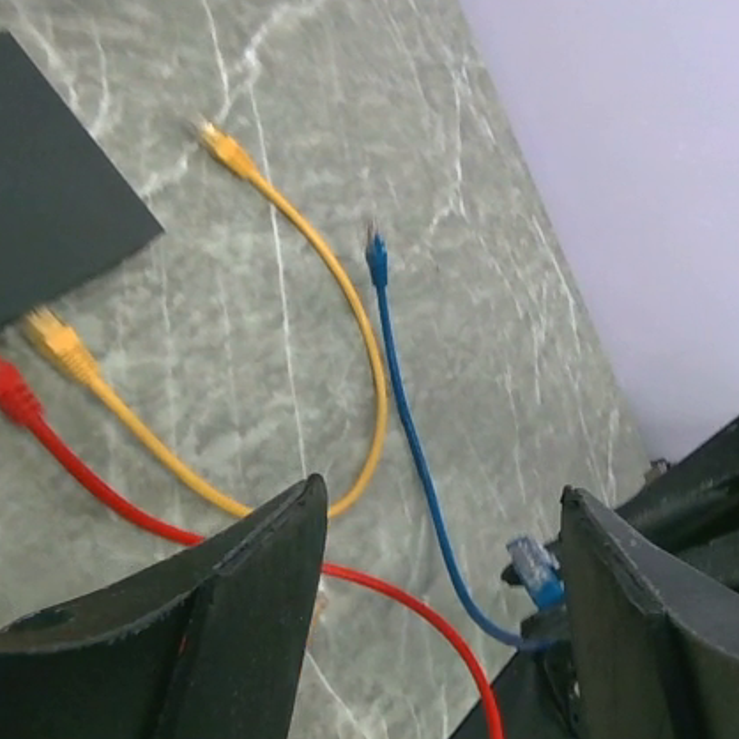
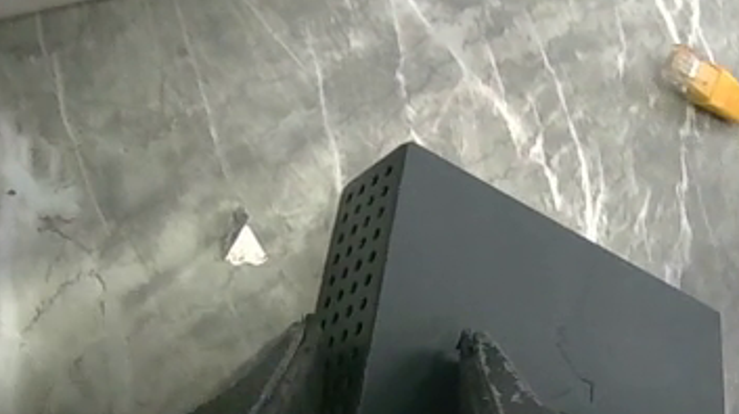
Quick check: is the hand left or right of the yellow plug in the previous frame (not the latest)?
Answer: right
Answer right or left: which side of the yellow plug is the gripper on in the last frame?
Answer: left
